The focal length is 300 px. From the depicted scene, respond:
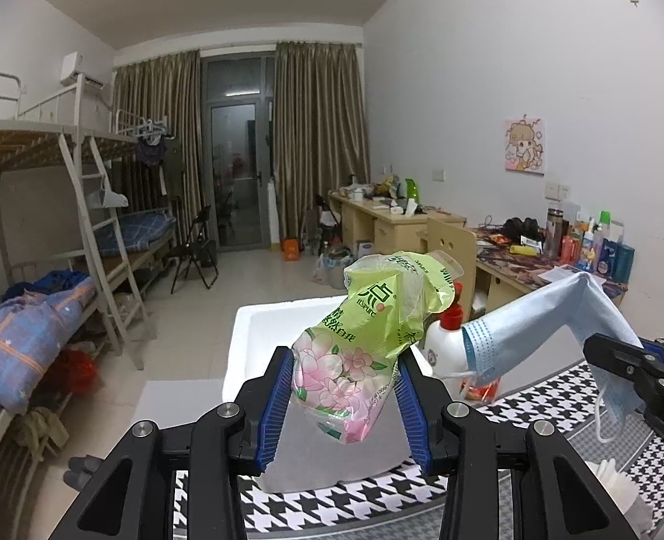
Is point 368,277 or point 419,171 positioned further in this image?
point 419,171

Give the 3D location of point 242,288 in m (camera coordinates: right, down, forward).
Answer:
(-0.834, 0.170, 2.675)

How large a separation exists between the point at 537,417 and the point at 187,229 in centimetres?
377.5

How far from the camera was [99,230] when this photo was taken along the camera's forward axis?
247.7 cm

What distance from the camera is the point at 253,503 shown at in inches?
9.67

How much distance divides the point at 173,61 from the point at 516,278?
4119mm

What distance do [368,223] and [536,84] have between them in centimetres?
180.5

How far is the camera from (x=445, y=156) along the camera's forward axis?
6.672 ft

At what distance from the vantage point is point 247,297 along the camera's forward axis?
250.3cm

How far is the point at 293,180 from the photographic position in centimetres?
351.7

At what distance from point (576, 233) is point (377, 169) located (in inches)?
105.55

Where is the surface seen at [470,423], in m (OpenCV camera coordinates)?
(0.037, 0.041, 0.066)

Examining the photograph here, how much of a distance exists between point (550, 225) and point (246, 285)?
248.3 cm

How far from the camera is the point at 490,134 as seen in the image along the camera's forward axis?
1512 mm

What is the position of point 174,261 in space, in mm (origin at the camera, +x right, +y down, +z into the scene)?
(-1847, -106, 3159)

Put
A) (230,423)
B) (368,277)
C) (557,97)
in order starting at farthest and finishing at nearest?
(557,97) → (368,277) → (230,423)

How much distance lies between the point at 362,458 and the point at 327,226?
9.605 ft

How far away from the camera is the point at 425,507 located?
0.23 m

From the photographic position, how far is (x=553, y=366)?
0.42 m

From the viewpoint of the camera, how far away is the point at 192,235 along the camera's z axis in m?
3.08

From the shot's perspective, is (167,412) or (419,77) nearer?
(167,412)

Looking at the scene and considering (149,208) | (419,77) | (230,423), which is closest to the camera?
(230,423)

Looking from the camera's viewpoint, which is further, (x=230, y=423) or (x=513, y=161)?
(x=513, y=161)
